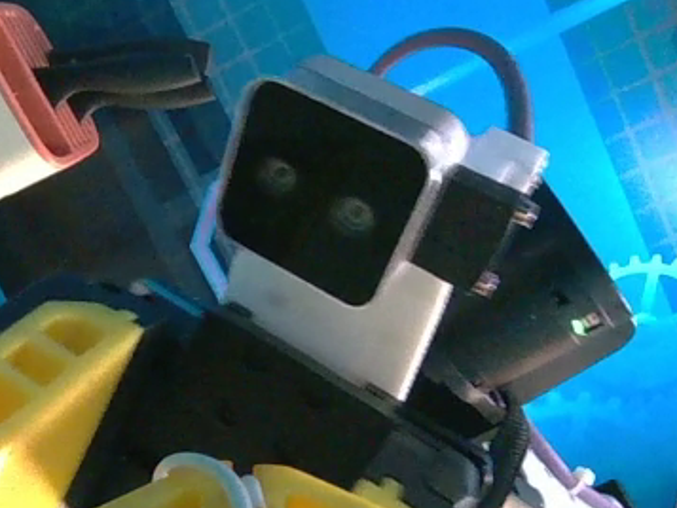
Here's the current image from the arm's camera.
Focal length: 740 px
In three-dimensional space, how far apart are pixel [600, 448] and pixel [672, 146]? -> About 31.6cm, straight-line.
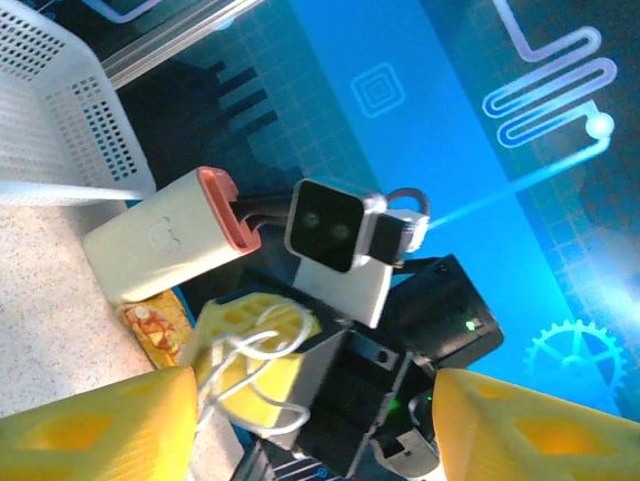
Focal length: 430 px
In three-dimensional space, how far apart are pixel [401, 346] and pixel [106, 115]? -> About 60.4cm, straight-line.
